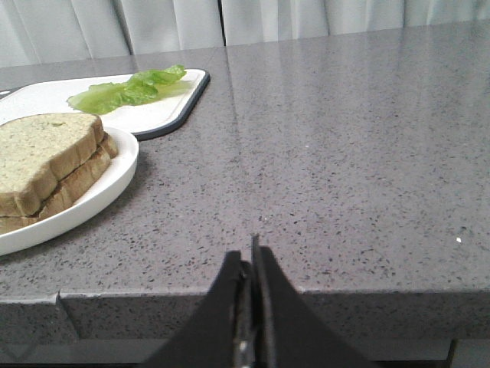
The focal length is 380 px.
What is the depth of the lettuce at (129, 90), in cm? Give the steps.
Actual size: about 14.4 cm
Endpoints: (70, 105), (180, 78)
Apparent size = sqrt((180 - 70)^2 + (105 - 78)^2) = 113 px
Distance from the camera = focal length * actual size / apparent size = 380 * 14.4 / 113 = 48.4 cm
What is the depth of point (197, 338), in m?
0.070
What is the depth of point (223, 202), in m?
0.273
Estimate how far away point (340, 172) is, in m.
0.291
